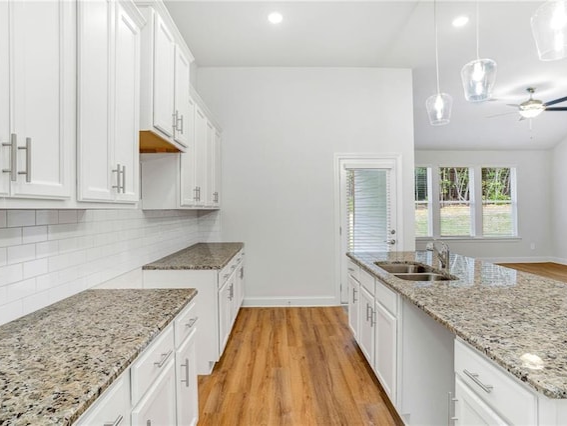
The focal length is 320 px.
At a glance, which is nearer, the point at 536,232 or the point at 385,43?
the point at 385,43

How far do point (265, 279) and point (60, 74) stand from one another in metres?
3.67

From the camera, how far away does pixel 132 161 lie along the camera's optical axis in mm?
1693

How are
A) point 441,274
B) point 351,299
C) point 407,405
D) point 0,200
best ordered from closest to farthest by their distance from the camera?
point 0,200 → point 407,405 → point 441,274 → point 351,299

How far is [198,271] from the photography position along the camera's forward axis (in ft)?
8.63

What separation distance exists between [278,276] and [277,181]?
1325 mm

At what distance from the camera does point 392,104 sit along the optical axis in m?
4.48

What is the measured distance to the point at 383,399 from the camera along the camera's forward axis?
2.30 m

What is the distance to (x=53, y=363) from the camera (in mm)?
1000

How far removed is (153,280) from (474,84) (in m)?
2.96

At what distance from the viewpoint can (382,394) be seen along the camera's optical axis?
2.36 meters

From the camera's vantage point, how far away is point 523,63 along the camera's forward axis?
14.5 feet

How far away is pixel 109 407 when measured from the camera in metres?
0.97

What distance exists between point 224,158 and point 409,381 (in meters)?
3.49

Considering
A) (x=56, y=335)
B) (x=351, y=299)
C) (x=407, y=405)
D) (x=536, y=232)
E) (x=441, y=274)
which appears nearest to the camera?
(x=56, y=335)

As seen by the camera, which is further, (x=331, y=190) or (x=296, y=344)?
(x=331, y=190)

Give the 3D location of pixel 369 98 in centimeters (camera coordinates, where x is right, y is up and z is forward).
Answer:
(122, 161, 448)

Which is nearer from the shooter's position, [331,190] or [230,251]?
[230,251]

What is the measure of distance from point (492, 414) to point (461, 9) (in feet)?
12.0

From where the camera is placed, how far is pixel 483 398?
1099 millimetres

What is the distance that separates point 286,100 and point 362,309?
304 cm

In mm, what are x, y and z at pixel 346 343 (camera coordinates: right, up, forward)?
(647, -1323, 3244)

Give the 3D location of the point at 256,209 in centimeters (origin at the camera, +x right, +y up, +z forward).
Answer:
(-38, 5, 447)
